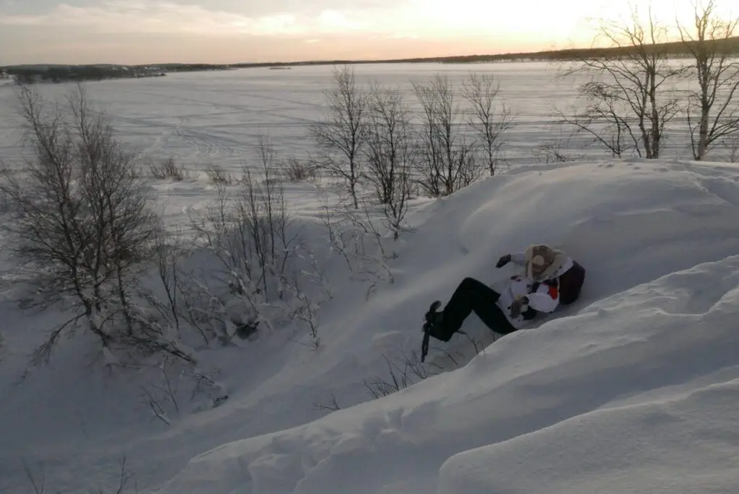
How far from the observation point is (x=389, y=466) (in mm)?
3303

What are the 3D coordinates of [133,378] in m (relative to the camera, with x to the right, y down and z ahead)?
(-4.85, 2.69, 10.53)

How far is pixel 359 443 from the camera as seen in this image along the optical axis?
3.63 meters

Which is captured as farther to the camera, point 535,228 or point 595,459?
point 535,228

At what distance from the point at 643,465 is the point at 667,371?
3.18ft

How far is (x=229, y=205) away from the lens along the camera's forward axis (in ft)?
52.1

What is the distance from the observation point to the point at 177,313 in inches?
445

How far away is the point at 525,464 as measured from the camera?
2510 mm

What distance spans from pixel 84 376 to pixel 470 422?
10031 mm

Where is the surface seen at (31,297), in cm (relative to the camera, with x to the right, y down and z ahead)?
(-786, 117, 1193)

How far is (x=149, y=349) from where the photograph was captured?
10.7m

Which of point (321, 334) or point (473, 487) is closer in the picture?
point (473, 487)

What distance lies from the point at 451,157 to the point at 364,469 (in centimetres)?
1558

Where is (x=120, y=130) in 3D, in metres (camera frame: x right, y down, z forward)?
(-17.36, -8.09, 35.75)

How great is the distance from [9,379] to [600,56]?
62.5ft

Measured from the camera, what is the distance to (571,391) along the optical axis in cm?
315

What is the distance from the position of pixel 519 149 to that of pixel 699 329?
21.0 m

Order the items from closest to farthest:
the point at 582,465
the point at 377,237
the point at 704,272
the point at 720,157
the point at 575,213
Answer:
the point at 582,465 < the point at 704,272 < the point at 575,213 < the point at 377,237 < the point at 720,157

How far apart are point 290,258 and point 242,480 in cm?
779

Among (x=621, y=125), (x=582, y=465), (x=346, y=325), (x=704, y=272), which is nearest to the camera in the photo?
(x=582, y=465)

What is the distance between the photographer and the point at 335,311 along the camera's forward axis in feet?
31.3

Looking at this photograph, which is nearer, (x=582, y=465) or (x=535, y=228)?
(x=582, y=465)

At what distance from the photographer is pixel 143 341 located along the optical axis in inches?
414
